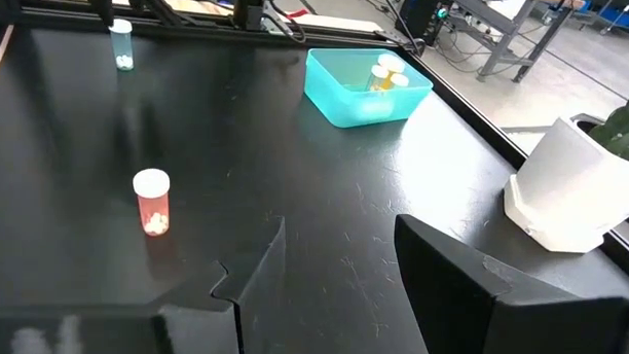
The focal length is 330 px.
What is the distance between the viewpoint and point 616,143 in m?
0.366

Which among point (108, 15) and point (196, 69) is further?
point (196, 69)

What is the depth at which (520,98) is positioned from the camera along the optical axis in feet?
9.942

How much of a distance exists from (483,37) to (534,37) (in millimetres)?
773

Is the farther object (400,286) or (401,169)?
(401,169)

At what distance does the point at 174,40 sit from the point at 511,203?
1.920 ft

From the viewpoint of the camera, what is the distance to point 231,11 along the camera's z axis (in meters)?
0.651

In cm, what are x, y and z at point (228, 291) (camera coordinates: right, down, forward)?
(-1.6, 2.1, 6.2)

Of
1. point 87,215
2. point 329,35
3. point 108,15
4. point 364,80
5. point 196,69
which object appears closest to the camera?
point 87,215

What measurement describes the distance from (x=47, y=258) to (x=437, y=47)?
12.433 feet

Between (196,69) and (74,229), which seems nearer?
(74,229)

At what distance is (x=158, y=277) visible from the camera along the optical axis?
0.278m

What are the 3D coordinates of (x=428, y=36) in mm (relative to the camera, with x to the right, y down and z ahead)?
(1119, -1383, 3287)

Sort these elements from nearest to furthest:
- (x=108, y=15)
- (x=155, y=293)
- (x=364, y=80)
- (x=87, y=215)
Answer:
(x=155, y=293)
(x=87, y=215)
(x=108, y=15)
(x=364, y=80)

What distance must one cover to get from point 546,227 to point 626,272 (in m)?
0.134

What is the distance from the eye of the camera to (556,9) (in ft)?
9.450

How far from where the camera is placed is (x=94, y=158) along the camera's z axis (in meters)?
0.348

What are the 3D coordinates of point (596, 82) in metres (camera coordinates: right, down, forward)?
(3.206, -1.068, 3.760)

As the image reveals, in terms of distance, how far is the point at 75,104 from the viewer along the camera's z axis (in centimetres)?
39.9

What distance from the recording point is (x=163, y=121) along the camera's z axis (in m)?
0.416

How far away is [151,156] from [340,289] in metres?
0.247

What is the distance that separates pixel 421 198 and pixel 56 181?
404 millimetres

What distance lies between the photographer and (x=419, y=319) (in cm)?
9.0
